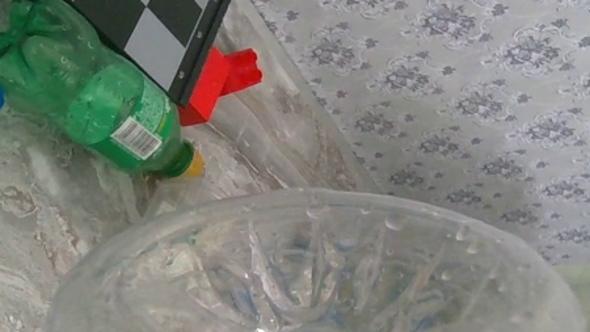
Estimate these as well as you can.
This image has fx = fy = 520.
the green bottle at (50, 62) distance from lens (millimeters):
271
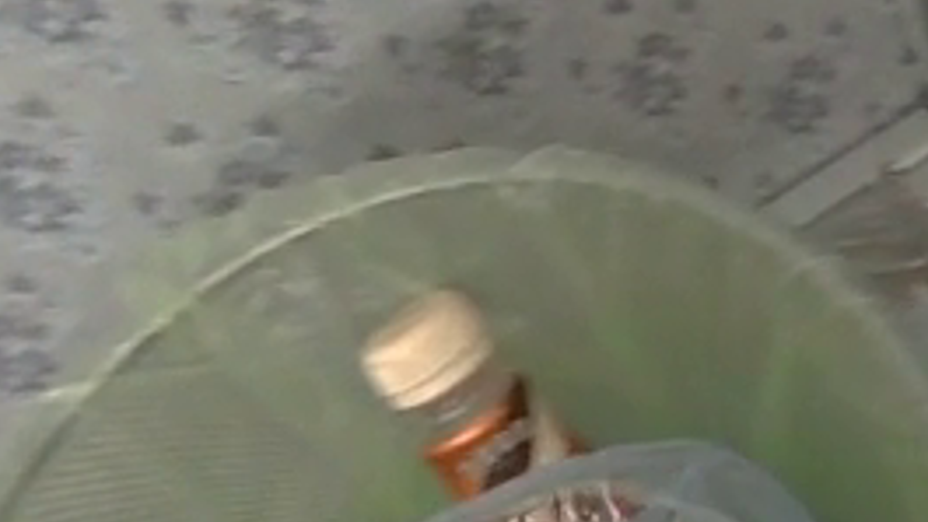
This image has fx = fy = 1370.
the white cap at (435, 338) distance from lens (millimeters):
363
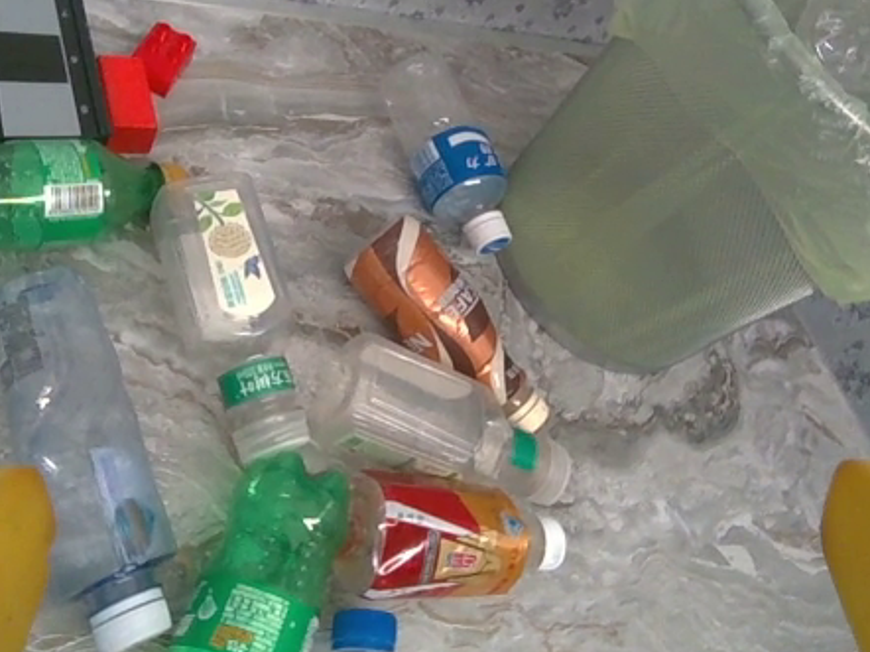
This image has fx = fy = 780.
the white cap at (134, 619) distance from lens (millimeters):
331
